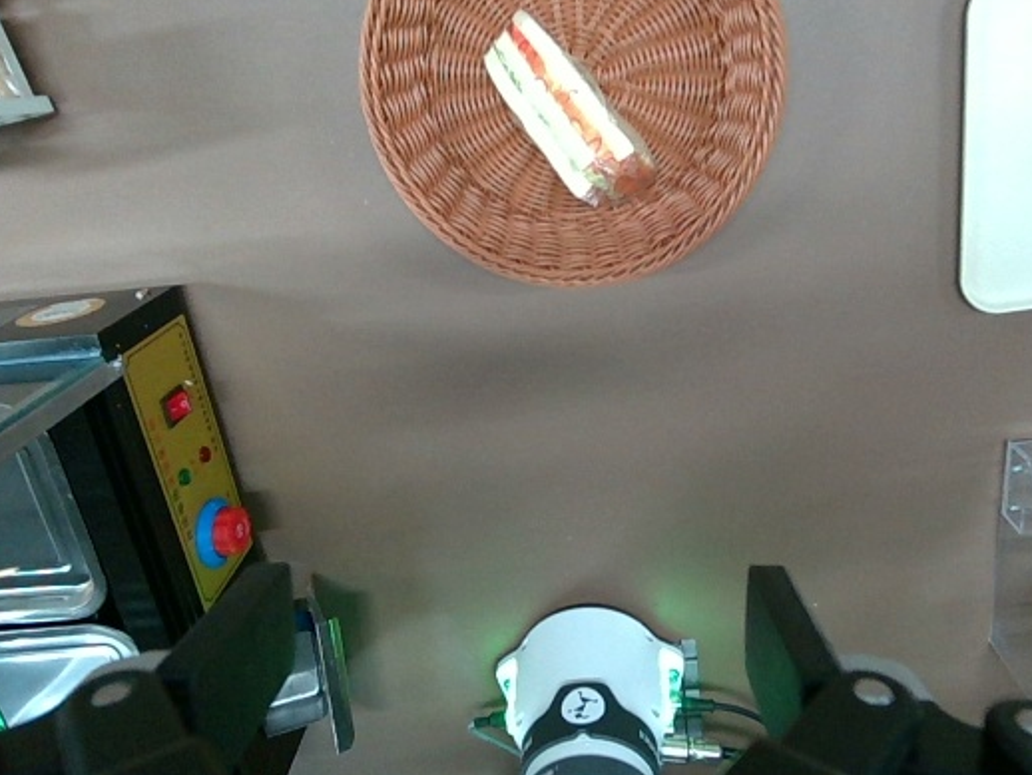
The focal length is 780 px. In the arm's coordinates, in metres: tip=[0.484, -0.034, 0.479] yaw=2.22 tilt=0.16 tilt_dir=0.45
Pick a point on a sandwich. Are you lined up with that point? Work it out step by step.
Sandwich: pixel (568, 110)
Going straight down, the gripper lands at: (583, 202)
Offset right in the picture ≈ -0.007 m
Offset up in the picture ≈ 0.075 m
Picture right, in the arm's axes = (cos(yaw), sin(yaw)) = (cos(2.22), sin(2.22)) = (-0.605, 0.797)
Picture up, in the arm's axes = (-sin(yaw), cos(yaw)) = (-0.797, -0.605)
Move = offset right × picture right + offset up × picture up = -0.007 × (-0.605, 0.797) + 0.075 × (-0.797, -0.605) = (-0.056, -0.051) m
Target = tip + move = (0.484, -0.034) + (-0.056, -0.051) = (0.428, -0.085) m
Length of the move = √((-0.056)² + (-0.051)²) = 0.076 m
Lined up (within 0.02 m)? 0.076 ≥ 0.02, so no
